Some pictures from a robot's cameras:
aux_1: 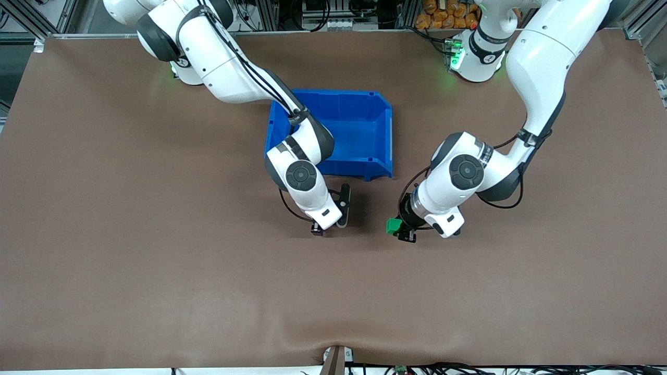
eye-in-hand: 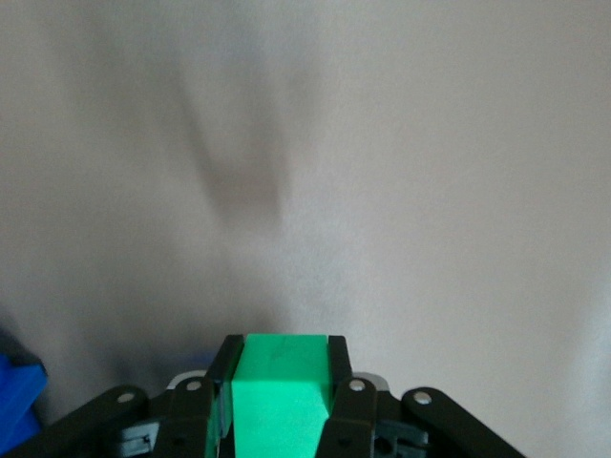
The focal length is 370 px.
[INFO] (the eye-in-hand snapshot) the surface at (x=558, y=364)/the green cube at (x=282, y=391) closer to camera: the green cube at (x=282, y=391)
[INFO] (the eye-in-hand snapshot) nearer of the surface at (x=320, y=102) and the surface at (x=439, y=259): the surface at (x=320, y=102)
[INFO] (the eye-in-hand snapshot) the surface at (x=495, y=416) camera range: 324 mm
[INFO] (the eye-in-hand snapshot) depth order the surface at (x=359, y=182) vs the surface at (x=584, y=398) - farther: the surface at (x=584, y=398)
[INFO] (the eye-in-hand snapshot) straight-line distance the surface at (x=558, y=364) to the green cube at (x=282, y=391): 290 mm
